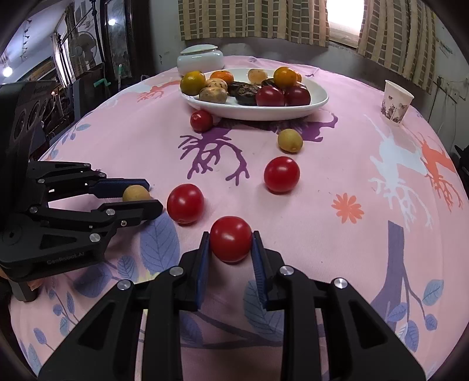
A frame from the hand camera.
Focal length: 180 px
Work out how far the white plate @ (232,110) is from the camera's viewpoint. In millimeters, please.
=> Around 196 mm.
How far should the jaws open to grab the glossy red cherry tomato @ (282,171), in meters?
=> Around 0.03 m.
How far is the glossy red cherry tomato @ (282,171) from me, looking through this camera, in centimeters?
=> Around 14 cm.
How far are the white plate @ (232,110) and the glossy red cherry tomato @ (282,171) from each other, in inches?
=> Around 4 in.
